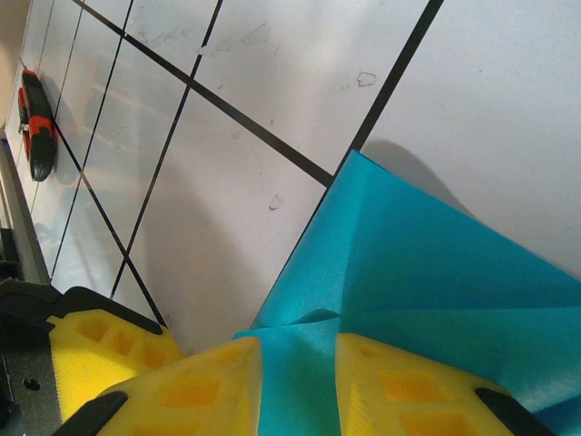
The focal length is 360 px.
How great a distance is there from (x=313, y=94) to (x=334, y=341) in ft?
0.247

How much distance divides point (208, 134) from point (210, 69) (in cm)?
2.9

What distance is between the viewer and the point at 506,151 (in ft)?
0.252

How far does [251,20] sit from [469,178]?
0.345 ft

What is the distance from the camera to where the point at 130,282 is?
0.192 meters

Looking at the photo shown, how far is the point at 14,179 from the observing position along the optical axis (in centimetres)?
42.5

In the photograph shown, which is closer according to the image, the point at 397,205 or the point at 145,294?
the point at 397,205

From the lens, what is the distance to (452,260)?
3.08 inches

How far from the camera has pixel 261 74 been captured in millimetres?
132

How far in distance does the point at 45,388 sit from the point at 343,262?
0.400 ft

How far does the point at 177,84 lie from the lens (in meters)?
0.174

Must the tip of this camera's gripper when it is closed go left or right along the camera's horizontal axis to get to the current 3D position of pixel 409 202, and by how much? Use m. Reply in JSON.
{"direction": "right", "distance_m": 0.026}

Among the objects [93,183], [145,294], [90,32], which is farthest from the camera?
[90,32]

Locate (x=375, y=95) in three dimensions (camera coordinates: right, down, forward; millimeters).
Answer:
(24, -35, 99)

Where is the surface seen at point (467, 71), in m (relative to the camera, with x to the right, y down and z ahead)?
(0.042, -0.035, 0.083)

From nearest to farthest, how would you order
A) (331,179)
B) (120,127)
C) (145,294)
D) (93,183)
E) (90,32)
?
(331,179), (145,294), (120,127), (93,183), (90,32)

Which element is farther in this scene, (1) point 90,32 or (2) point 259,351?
(1) point 90,32

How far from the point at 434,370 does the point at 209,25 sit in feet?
0.524

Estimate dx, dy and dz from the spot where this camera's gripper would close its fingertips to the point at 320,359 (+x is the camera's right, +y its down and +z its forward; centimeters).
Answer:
(0.6, 0.2, 0.2)

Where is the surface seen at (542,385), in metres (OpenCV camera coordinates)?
(0.047, 0.031, 0.067)

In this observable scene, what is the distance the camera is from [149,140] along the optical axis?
189 millimetres

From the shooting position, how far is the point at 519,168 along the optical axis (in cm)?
7.5

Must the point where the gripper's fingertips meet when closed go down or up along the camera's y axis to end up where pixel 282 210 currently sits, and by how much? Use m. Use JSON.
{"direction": "up", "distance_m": 0.038}

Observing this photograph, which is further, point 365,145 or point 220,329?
point 220,329

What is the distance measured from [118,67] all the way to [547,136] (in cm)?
23.7

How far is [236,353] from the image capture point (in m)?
0.079

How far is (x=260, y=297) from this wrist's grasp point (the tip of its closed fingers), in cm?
3.5
